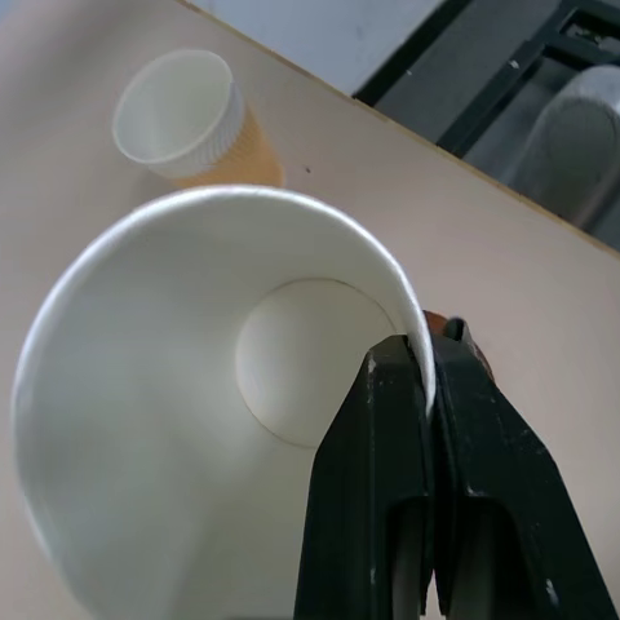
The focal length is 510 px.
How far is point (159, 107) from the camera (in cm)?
27.6
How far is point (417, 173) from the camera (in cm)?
30.8
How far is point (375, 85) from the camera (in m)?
1.05
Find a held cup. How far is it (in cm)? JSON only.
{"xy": [200, 388], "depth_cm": 13.7}
